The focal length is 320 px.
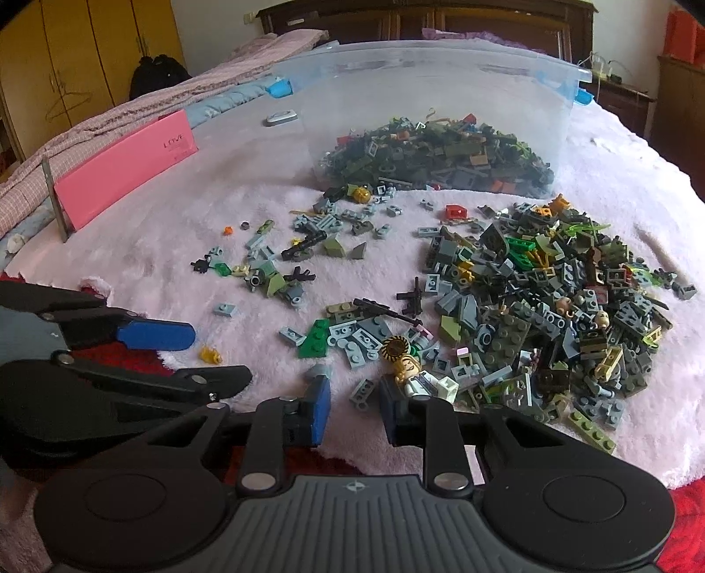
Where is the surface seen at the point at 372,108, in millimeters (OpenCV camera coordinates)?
(15, -170, 243)

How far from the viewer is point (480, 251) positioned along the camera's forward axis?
8.63 inches

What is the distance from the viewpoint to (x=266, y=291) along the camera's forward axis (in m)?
0.225

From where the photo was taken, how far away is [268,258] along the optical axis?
0.247 m

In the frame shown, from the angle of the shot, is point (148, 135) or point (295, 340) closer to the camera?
point (295, 340)

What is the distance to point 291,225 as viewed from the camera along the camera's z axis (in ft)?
0.904

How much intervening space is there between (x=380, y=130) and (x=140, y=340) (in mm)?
248

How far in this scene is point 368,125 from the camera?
0.257m

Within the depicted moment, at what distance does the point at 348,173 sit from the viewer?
29.9 centimetres

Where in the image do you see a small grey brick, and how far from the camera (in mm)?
(365, 392), 160 mm

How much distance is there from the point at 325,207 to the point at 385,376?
0.577 ft

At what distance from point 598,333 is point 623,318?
28 millimetres

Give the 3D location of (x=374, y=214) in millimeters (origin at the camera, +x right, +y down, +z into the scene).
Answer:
(16, -77, 264)

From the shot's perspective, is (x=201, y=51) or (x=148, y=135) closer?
(x=148, y=135)

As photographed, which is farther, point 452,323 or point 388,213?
point 388,213

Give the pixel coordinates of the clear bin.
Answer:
(437, 154)

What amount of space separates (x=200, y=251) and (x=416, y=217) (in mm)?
191

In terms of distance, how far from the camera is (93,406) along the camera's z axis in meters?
0.076

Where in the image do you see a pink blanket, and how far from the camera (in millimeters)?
[145, 247], 297 millimeters

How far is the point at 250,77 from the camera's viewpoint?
109.2 centimetres
